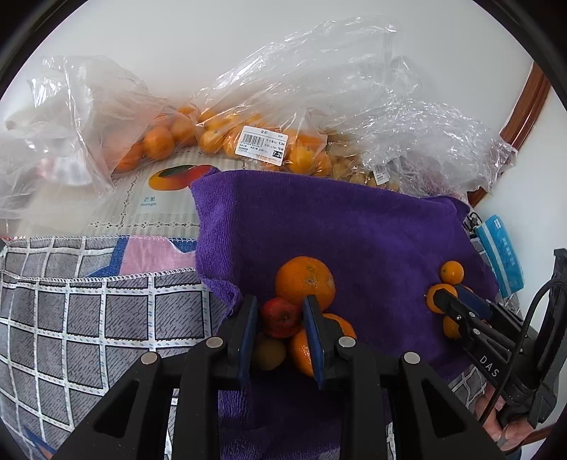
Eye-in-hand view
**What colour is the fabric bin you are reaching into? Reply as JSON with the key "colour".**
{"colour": "purple"}

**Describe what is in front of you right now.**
An open fabric bin holding several round fruits sits on a patterned cloth, with my dark gripper fingers reaching into it around a reddish round item. Behind the bin are clear plastic bags with more round orange fruit inside, one bearing a barcode label. At the right edge, a hand is near another black gripper-like device.

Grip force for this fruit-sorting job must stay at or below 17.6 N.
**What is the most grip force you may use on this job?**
17.6 N

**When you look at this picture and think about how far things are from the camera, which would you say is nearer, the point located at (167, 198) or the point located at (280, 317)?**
The point located at (280, 317).

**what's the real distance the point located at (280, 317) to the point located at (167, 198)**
It comes to 15.3 cm.

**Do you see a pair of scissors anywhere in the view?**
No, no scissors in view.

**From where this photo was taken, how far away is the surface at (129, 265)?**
Close to 14.0 cm.

